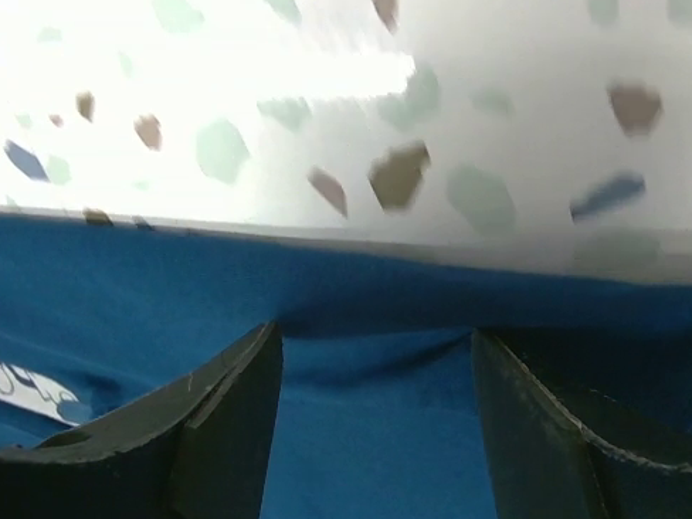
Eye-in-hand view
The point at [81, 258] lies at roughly 192 mm from the camera.
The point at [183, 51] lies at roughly 136 mm from the camera.
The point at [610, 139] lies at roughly 106 mm from the camera.
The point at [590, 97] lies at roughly 103 mm from the camera.
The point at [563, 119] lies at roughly 108 mm from the camera.
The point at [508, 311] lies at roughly 136 mm from the camera.
